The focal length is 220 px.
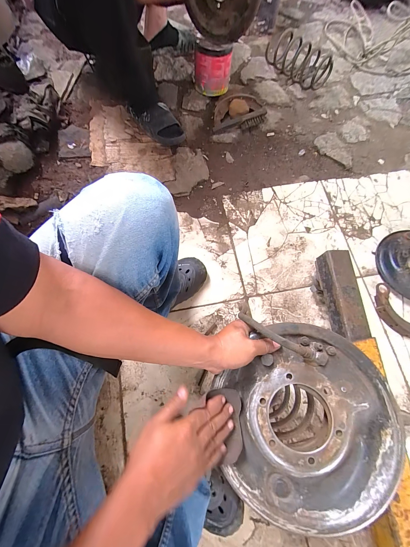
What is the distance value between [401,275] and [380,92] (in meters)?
0.871

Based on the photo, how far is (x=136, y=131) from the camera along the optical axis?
851 mm

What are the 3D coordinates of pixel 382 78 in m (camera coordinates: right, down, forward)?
(0.799, -0.879, 1.000)

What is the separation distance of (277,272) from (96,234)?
0.605m

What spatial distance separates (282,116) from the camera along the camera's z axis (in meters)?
0.922

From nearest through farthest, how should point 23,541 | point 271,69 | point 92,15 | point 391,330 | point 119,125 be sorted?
point 23,541 < point 92,15 < point 391,330 < point 119,125 < point 271,69

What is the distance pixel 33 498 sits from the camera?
0.817 ft

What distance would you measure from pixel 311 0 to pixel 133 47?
114.2cm

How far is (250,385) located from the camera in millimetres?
365

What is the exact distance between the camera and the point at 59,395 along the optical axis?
0.294 m

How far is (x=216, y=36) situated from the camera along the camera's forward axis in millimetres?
770

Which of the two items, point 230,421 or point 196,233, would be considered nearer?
point 230,421

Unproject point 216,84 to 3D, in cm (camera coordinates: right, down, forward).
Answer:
(4.7, -77.3, 91.0)

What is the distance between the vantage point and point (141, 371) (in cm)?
62.6

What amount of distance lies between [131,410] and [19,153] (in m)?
0.851

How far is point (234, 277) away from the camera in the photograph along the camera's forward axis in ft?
2.394

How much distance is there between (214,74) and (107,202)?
3.037 feet

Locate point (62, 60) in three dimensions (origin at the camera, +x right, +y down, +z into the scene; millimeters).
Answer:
(-603, -901, 942)

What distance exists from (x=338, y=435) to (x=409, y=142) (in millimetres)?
1148

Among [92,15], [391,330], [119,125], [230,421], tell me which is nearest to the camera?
[230,421]

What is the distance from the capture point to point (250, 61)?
3.312ft

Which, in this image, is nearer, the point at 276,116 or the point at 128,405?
the point at 128,405
